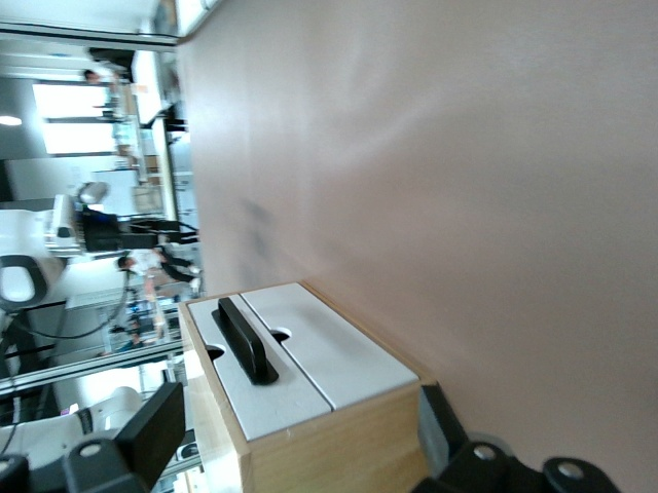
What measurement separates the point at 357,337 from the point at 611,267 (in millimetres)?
309

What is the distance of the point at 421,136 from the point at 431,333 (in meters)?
0.196

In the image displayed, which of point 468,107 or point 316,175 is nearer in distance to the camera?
point 468,107

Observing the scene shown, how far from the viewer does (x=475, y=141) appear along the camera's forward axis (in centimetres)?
32.0

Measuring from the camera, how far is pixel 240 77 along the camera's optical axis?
84.9 cm

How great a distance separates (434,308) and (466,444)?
11.42 inches

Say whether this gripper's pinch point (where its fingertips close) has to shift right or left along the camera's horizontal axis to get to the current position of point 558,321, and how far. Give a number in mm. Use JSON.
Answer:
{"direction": "right", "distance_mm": 171}

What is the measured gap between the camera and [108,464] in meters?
0.100

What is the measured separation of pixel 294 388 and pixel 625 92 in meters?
0.349

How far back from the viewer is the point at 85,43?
4.185ft

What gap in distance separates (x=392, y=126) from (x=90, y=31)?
1322mm

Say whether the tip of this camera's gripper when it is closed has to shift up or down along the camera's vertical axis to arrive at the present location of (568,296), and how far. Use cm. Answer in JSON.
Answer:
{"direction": "up", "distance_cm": 2.7}

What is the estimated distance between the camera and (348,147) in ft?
1.629

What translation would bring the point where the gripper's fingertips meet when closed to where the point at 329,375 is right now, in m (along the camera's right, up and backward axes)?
(0.009, -0.074, -0.255)

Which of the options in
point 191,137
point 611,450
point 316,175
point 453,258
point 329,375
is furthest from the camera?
point 191,137

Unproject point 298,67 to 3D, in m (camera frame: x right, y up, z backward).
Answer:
(-0.049, 0.268, -0.586)

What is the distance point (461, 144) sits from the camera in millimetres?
334

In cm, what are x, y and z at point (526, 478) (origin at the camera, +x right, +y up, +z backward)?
(5.1, -6.0, -10.2)

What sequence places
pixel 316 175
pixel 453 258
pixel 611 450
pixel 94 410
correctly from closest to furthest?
pixel 611 450, pixel 453 258, pixel 316 175, pixel 94 410

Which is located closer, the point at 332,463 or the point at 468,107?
the point at 468,107

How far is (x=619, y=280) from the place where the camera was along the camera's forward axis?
0.240 metres

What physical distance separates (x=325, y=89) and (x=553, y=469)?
50.8 cm

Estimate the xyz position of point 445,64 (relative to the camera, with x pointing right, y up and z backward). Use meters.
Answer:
(0.097, 0.156, -0.335)

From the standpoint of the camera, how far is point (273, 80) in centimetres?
67.9

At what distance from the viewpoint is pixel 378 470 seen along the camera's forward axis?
1.331 ft

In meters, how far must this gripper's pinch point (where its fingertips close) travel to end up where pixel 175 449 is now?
0.052
